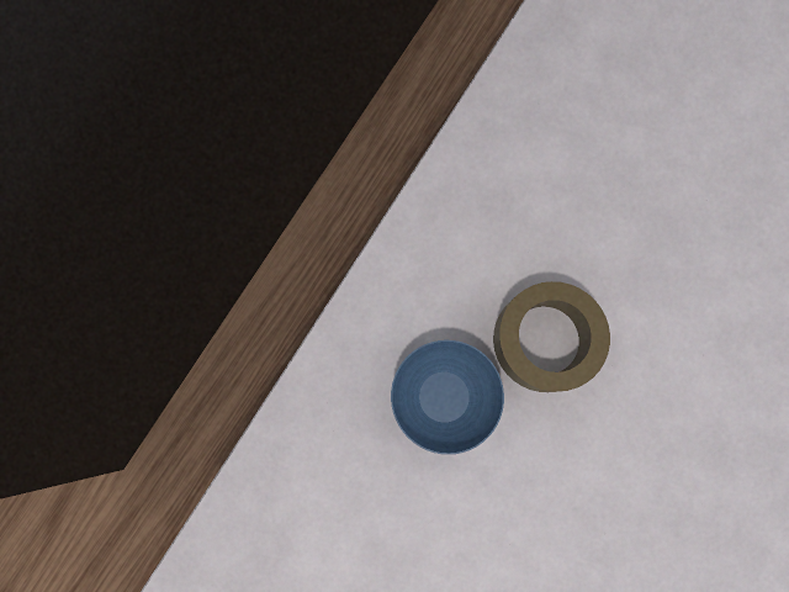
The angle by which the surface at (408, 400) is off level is 44 deg.
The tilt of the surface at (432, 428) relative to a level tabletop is 41 deg.
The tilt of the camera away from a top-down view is 9 deg.
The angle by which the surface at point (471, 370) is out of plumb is 45 deg.
